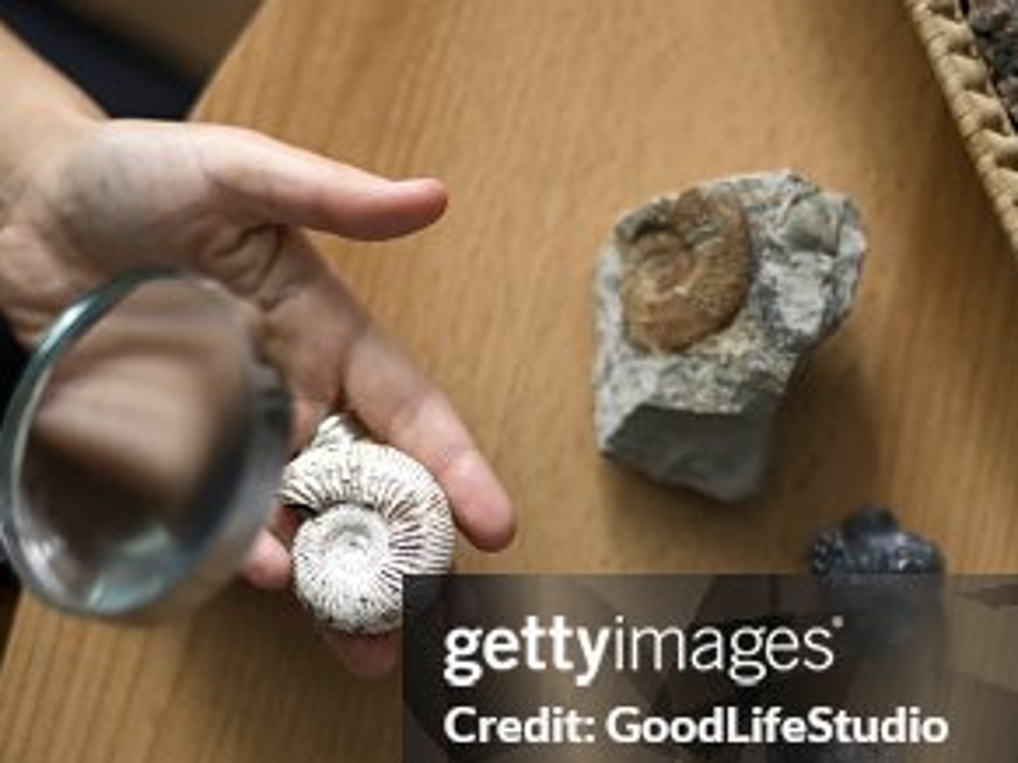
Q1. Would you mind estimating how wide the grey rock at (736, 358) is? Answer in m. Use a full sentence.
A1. Edge to edge, the grey rock at (736, 358) spans 0.062 metres.

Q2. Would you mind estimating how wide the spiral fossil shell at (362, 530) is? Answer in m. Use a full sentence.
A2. Edge to edge, the spiral fossil shell at (362, 530) spans 0.042 metres.

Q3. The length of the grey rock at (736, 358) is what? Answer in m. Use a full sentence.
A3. The physical length of the grey rock at (736, 358) comes to roughly 0.092 metres.

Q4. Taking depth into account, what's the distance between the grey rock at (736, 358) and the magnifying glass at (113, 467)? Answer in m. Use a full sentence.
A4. Measured point to point, the grey rock at (736, 358) and the magnifying glass at (113, 467) are 0.192 metres apart.

